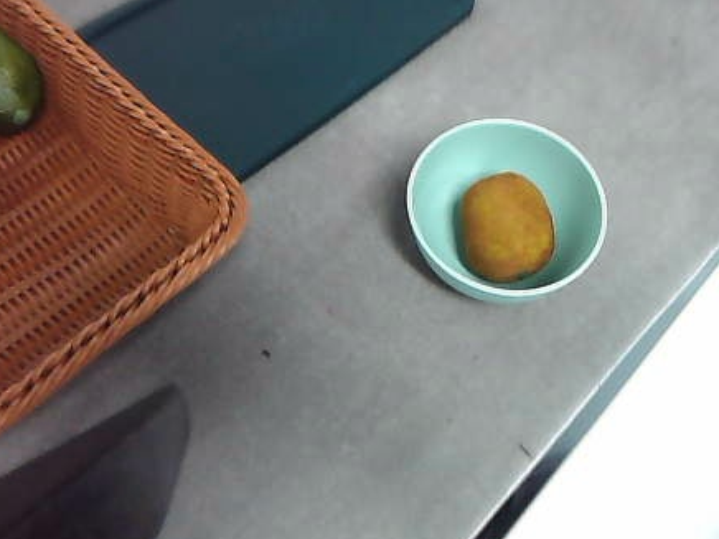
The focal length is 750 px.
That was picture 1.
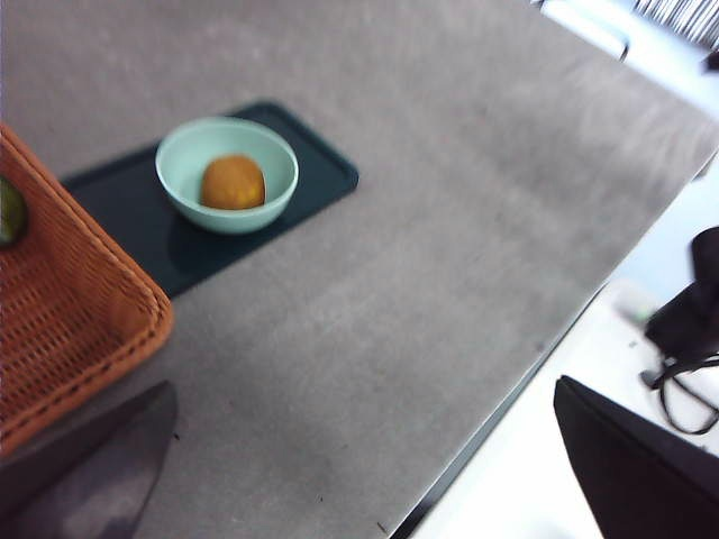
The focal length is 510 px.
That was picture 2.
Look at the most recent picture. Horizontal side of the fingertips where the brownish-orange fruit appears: left
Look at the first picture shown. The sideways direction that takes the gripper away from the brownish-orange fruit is left.
